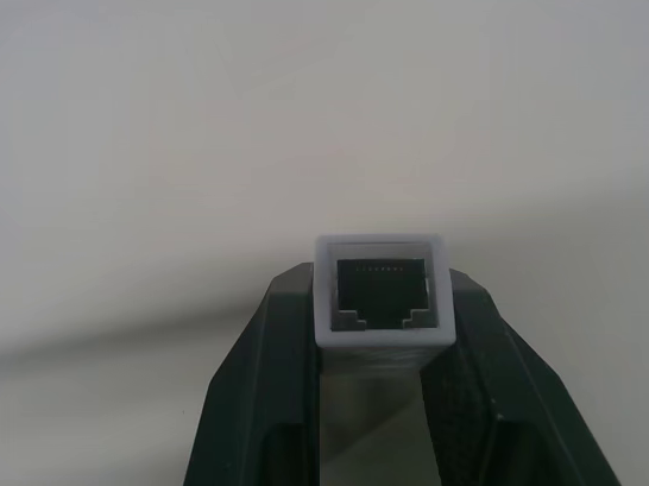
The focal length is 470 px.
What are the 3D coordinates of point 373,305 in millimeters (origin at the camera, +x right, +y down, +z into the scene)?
(8, 10, 73)

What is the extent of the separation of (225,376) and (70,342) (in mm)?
50

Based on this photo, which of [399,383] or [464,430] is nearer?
[464,430]

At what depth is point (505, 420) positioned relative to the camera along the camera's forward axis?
0.192ft

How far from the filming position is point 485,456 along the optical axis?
0.061m

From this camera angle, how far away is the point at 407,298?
7.4 cm

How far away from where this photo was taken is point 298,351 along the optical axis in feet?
0.219

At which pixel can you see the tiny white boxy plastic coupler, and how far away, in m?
(383, 285), 0.075 m

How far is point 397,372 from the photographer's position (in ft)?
0.286

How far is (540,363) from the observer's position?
0.066 metres

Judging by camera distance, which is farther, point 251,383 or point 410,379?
point 410,379

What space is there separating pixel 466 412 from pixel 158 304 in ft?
0.214

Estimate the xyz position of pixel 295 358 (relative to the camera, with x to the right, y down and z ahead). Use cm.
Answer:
(-0.4, 1.6, 6.5)

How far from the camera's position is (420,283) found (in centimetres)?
7.4

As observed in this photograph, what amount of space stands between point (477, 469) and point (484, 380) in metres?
0.012

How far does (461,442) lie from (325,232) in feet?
0.180

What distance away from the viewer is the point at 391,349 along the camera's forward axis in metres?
0.074
